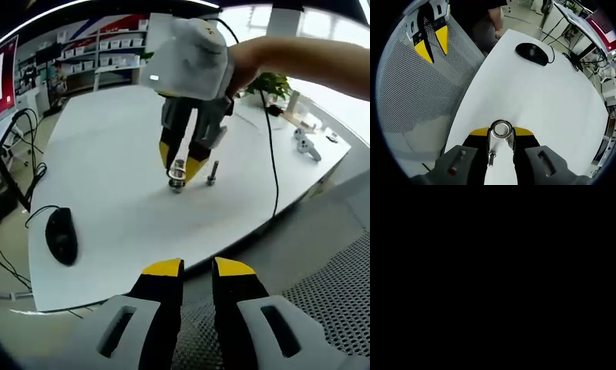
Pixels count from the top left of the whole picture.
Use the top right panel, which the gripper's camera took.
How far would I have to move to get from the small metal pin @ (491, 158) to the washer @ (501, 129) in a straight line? My estimate is 85 mm.
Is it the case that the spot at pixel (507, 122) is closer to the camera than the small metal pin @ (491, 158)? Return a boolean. True
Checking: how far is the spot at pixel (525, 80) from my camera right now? Approximately 216 mm.
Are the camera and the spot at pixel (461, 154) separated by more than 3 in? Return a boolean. False
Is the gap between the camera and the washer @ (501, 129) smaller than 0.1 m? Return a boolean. False
